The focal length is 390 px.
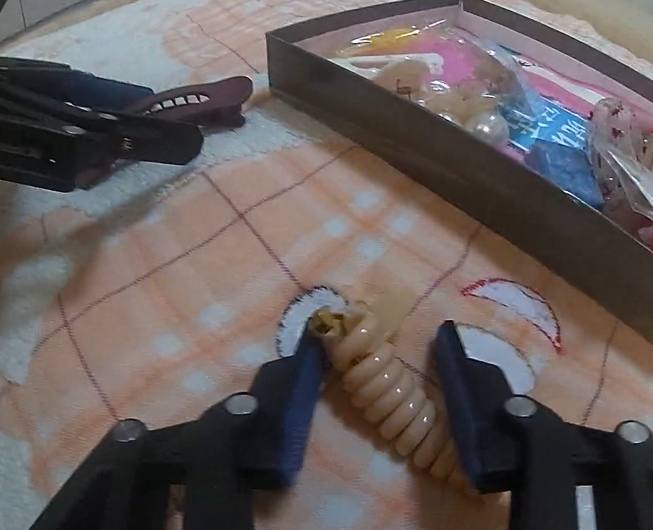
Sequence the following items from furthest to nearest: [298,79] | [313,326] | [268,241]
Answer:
[298,79], [268,241], [313,326]

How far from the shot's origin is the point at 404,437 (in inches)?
3.83

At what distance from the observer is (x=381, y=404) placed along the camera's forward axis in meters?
0.10

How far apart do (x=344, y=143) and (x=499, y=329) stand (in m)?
0.12

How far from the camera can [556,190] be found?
0.12m

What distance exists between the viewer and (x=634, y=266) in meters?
0.11

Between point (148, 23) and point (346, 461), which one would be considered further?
point (148, 23)

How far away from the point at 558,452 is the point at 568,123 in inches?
8.92

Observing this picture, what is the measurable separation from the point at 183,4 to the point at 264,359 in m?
0.42

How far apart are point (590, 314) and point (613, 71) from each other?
243 millimetres

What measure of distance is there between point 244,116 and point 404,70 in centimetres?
9.1

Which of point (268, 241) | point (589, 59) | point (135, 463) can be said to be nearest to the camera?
point (135, 463)

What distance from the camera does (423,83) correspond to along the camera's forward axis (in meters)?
0.19

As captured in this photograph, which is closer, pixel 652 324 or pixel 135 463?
pixel 135 463

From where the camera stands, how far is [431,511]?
0.285 feet

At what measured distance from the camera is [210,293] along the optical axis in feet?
0.43

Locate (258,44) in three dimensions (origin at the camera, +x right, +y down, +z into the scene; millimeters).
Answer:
(-59, -171, 269)

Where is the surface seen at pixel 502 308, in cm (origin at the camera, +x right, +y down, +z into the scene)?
(6.4, 1.7, 13.2)

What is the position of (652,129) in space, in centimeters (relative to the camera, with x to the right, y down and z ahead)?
(18.2, -7.5, 15.2)

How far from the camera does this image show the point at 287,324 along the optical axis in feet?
0.41

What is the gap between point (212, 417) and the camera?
0.08m

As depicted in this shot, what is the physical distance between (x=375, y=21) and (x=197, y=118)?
160mm

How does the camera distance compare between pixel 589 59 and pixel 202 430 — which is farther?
pixel 589 59
